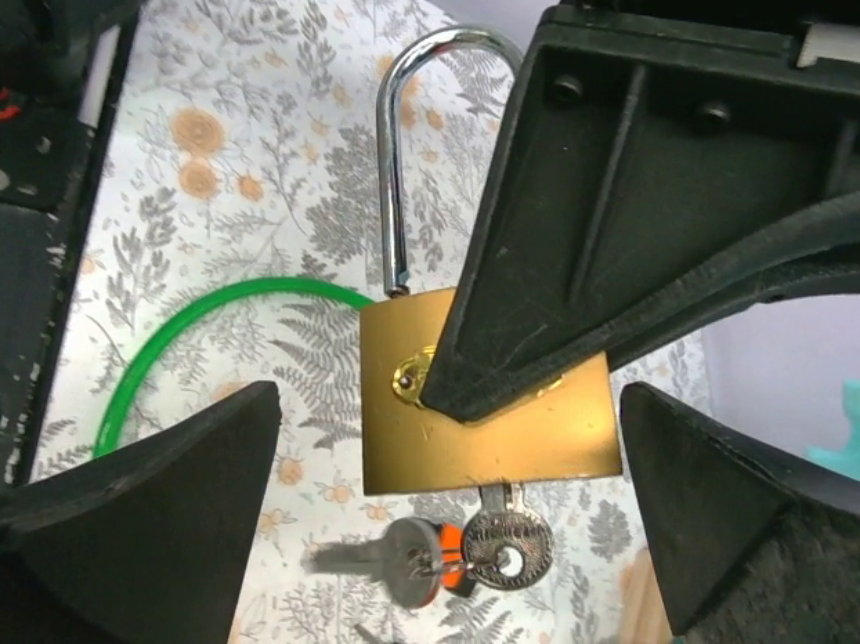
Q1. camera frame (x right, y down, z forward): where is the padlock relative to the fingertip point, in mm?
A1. (21, 7, -23)

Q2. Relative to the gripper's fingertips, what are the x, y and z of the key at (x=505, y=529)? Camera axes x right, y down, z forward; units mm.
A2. (12, 26, -23)

